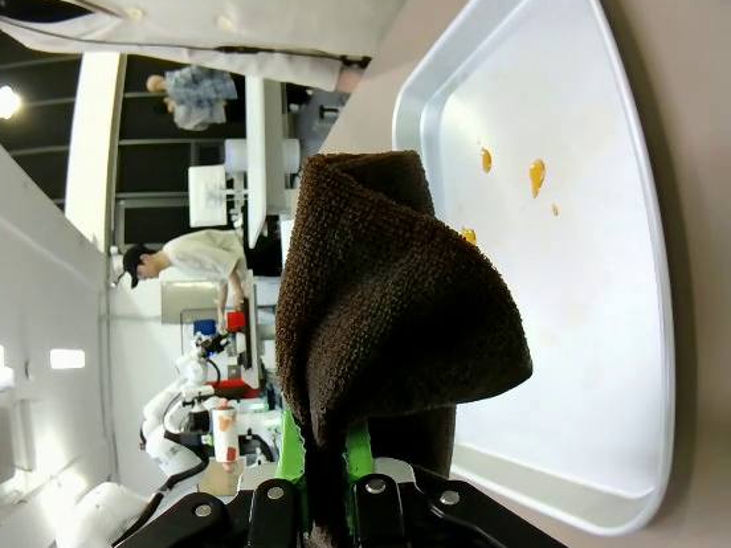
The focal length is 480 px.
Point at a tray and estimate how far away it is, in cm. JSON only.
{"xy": [523, 84], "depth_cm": 29.7}
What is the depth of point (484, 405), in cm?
36.9
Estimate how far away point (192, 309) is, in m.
5.619
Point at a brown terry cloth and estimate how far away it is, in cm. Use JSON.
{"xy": [400, 323], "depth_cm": 11.5}
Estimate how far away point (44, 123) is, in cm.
515.6
